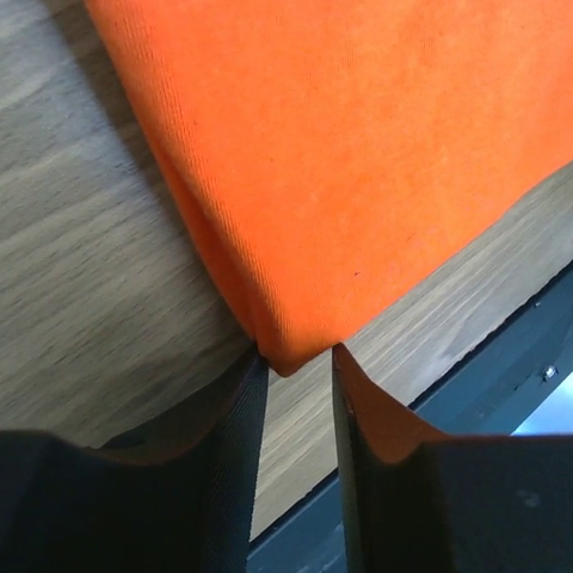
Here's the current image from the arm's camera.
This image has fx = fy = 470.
Question: What is the forward (approach-axis) distance from the jaw tips to the black rail at (552, 346)?
A: 94 mm
B: 53 mm
Answer: A

Question: Relative to the gripper, how far over to the left or right is the black rail at (552, 346)?
A: left by 168 mm
B: right by 168 mm
Answer: B

